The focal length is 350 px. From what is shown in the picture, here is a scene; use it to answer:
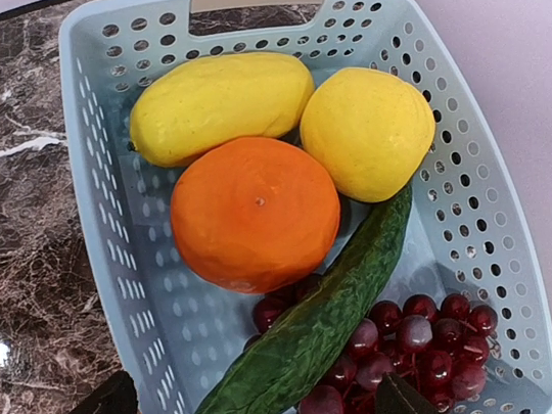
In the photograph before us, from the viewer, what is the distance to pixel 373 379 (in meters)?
0.146

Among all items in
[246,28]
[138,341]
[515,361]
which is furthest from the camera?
[246,28]

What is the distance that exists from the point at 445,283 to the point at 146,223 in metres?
0.207

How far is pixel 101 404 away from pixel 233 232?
0.091 metres

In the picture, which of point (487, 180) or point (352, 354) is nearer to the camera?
point (352, 354)

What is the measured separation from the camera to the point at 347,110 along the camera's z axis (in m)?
0.175

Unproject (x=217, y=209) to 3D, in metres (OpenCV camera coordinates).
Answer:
(-0.025, 0.001, 0.149)

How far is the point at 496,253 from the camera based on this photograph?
0.609 ft

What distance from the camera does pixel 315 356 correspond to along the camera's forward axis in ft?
0.372

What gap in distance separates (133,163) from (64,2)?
17.0 cm

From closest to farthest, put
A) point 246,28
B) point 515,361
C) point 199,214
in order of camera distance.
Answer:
point 199,214, point 515,361, point 246,28

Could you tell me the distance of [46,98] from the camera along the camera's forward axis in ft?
0.642

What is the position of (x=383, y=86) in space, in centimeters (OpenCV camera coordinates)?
(5.8, -6.5, 17.5)

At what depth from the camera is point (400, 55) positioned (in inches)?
8.51

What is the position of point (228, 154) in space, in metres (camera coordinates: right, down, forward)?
(-0.022, -0.025, 0.163)

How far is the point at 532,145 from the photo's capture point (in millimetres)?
263

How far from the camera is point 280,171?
0.541 feet

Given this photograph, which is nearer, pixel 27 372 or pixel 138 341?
pixel 138 341

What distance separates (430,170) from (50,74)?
27.4 centimetres

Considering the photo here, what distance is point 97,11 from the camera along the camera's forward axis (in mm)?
132

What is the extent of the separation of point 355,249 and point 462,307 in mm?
96

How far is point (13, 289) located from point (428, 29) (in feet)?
0.978
